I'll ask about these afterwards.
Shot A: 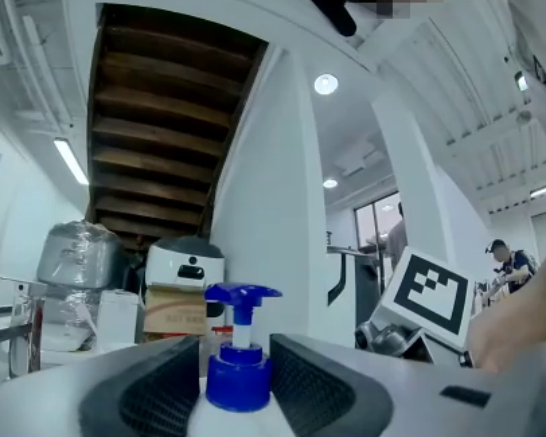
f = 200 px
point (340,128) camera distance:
4.6 m
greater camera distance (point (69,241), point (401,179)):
Point (401,179)
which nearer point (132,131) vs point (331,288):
Point (331,288)
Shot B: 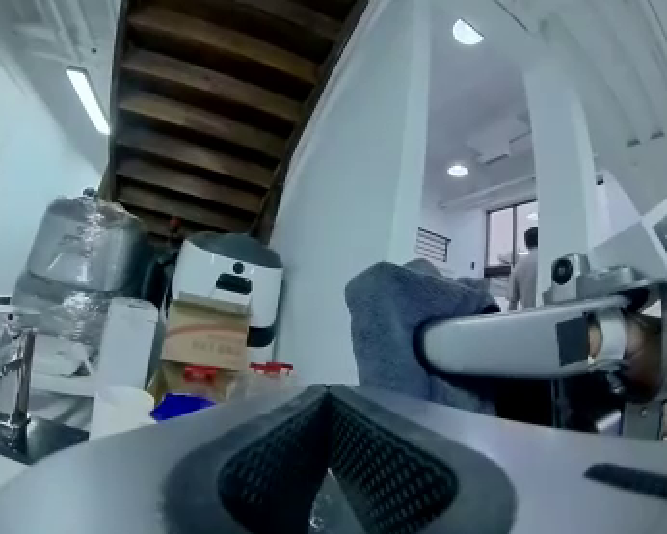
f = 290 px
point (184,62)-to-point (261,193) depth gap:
0.8 m
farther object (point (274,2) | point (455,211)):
Point (455,211)
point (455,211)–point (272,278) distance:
7.0 m
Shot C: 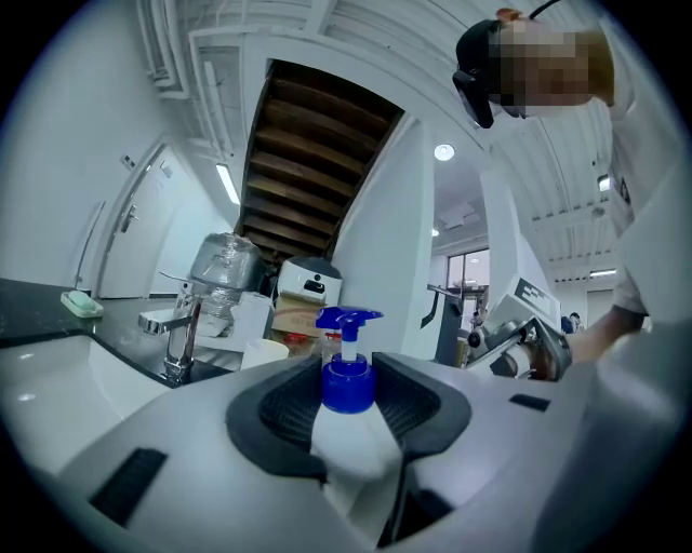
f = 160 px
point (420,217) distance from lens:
0.8 m
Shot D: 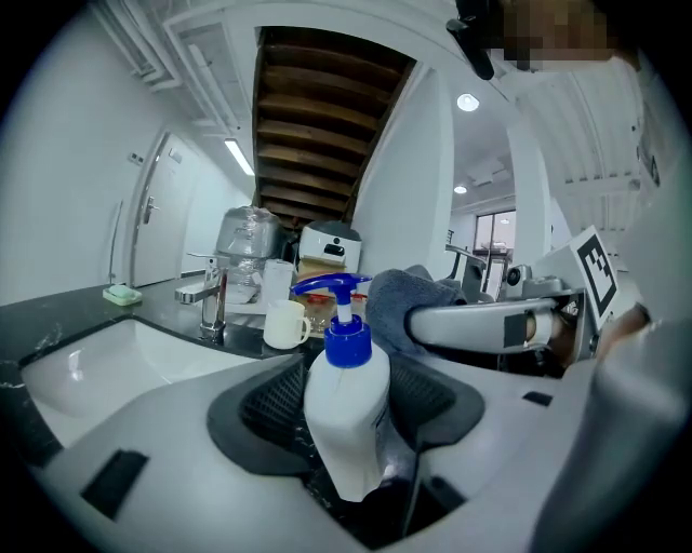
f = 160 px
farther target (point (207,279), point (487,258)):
Point (487,258)
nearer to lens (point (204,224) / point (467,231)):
Point (204,224)
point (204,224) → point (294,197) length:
2.0 m
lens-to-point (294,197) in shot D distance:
2.0 m
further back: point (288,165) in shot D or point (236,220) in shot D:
Point (288,165) in shot D
